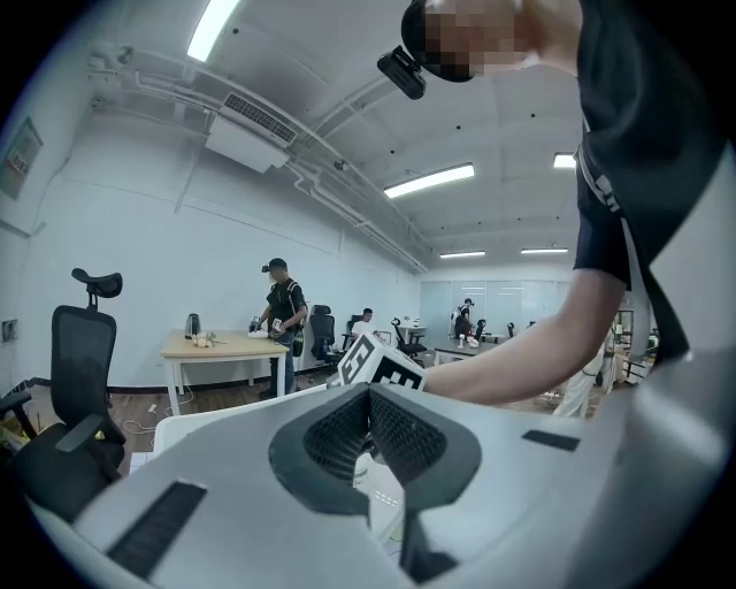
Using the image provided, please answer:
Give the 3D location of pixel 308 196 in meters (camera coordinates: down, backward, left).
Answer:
(-1.703, -2.655, 0.964)

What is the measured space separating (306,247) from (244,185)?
50.91 inches

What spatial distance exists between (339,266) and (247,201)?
1.868 m

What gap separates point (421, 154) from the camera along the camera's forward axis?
7.273ft

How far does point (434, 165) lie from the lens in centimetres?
238.5

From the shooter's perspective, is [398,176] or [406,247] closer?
[398,176]

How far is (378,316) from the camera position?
4263 mm

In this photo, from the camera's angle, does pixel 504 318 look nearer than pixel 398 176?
No

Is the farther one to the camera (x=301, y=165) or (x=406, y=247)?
(x=406, y=247)

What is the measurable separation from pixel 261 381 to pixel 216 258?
5.798ft

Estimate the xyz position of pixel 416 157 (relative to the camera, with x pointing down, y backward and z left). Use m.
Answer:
(-2.210, -2.274, -0.819)

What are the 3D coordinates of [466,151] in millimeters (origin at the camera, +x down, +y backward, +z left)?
(-2197, -1963, -1532)

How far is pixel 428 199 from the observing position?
334.8 centimetres

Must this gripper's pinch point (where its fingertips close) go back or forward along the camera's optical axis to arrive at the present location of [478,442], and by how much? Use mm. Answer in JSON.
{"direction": "back", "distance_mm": 62}

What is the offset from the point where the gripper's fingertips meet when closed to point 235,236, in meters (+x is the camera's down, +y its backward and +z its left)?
(-0.798, -1.709, 1.637)

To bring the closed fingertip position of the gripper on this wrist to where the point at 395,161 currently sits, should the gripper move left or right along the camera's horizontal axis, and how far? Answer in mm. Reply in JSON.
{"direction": "right", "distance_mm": 481}

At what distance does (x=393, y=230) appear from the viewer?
166.72 inches

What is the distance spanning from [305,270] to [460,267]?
4770 millimetres

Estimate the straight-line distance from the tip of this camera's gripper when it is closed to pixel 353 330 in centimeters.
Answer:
324.1

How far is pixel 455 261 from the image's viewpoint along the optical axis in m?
5.289

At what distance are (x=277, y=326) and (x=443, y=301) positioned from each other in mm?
4951

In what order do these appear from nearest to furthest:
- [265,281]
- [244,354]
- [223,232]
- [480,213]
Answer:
[244,354], [223,232], [265,281], [480,213]

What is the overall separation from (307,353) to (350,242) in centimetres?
228.6

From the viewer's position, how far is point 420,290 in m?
5.815

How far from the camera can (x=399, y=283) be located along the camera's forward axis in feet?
16.645

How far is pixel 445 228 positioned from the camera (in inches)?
174.05

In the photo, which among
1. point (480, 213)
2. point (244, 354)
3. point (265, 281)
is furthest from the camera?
point (480, 213)
